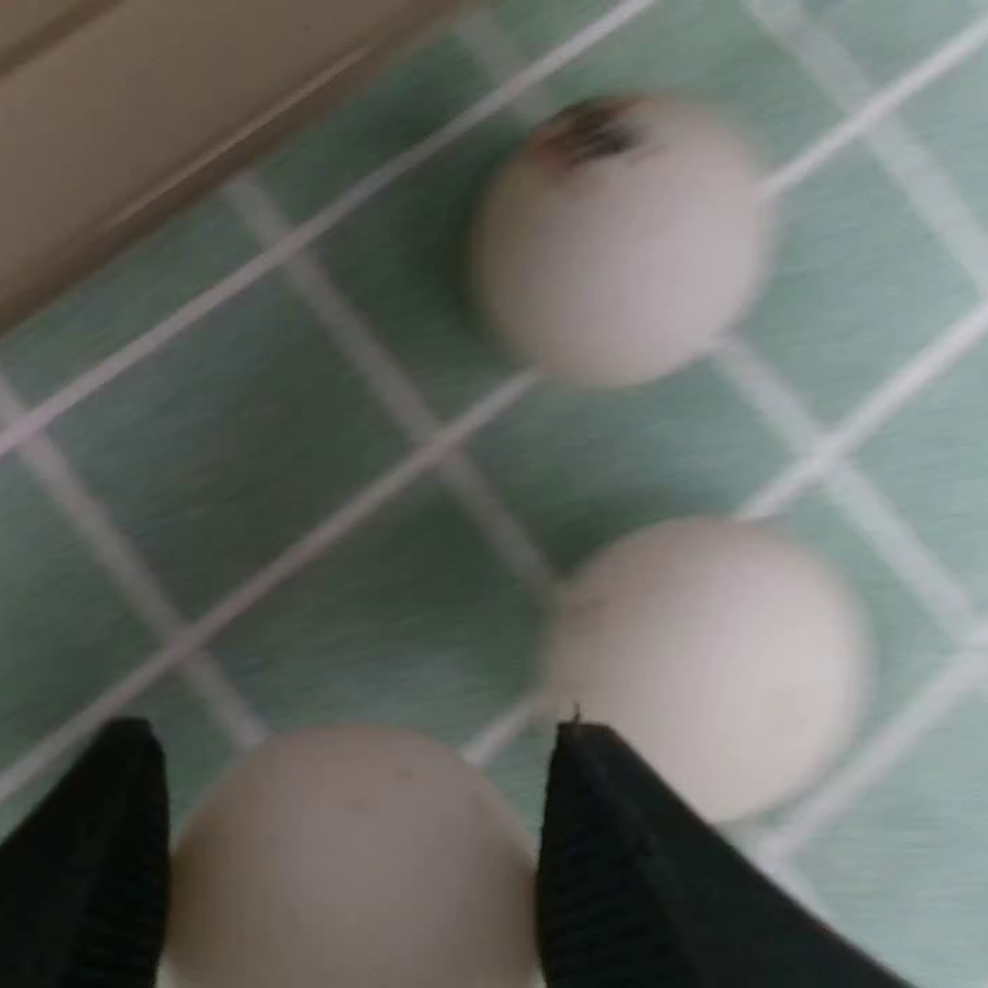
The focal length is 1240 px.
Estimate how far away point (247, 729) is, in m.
0.158
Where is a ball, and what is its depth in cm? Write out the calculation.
Position in the image: (626, 217)
Edges: (527, 144), (719, 336)
Apparent size = √((719 - 527)² + (336 - 144)²) = 272 px
Actual size ≈ 3.5 cm
Distance from the camera = focal length × actual size / apparent size = 1240 × 3.5 / 272 = 16.0 cm
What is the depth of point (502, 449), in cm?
17.2
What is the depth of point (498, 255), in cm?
16.2
